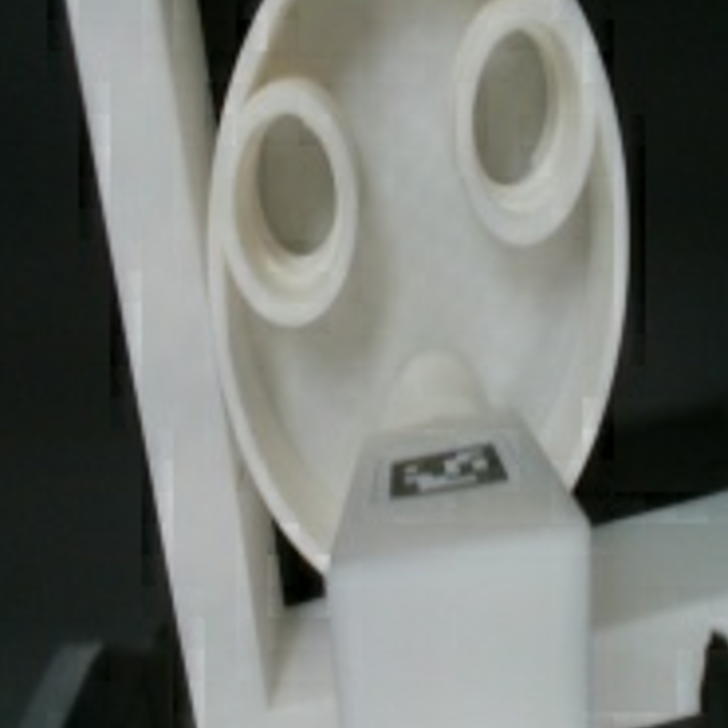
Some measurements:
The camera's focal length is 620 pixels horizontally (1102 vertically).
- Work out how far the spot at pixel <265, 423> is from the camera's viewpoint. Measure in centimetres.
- 17.7 cm.
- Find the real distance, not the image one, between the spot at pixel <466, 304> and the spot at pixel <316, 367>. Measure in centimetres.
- 4.4 cm.
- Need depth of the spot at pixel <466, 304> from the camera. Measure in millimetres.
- 174 mm.
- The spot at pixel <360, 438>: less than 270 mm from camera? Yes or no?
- Yes.
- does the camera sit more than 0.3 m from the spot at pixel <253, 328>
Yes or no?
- No.
